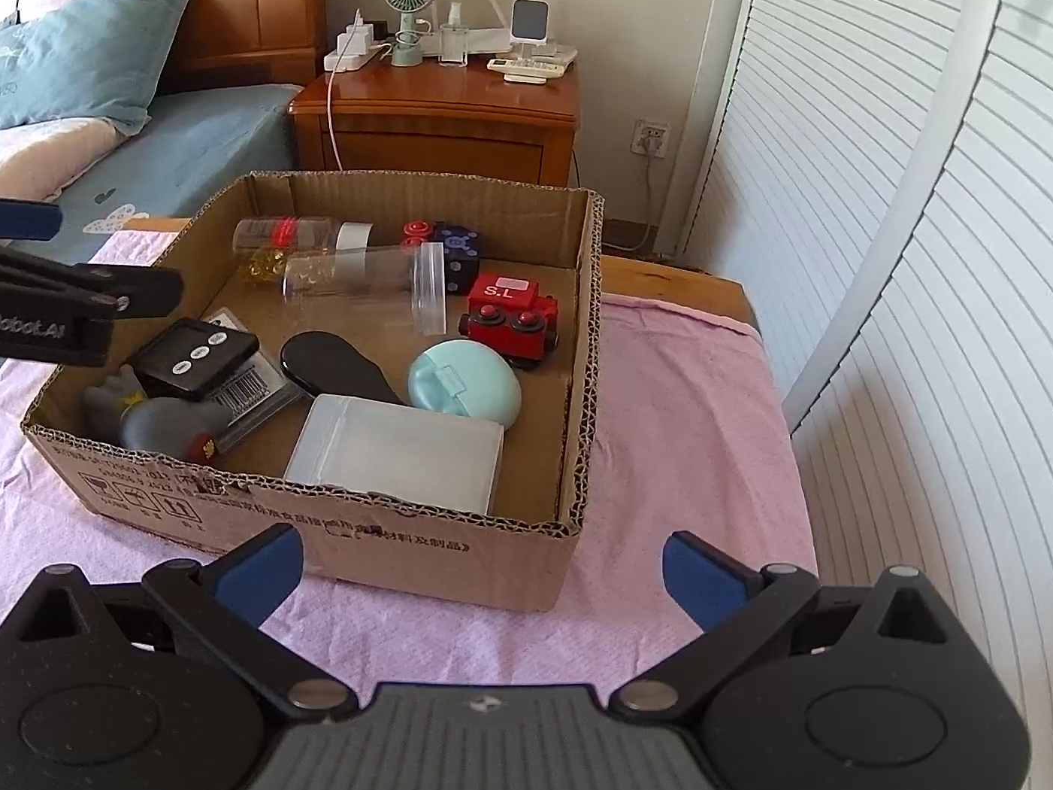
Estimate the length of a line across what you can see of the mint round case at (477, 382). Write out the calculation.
True size ≈ 5.7 cm
Edges: (410, 365), (520, 393)
Size in the image = √((520 - 410)² + (393 - 365)²) = 114 px
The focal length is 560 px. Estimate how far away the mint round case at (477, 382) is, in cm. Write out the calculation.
Depth = focal length × true size / size in the image = 560 × 5.7 / 114 = 28.0 cm
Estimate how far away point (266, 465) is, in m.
0.26
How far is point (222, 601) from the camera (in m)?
0.09
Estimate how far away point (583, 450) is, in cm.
19.9
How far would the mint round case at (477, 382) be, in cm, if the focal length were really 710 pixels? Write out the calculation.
Depth = focal length × true size / size in the image = 710 × 5.7 / 114 = 35.5 cm
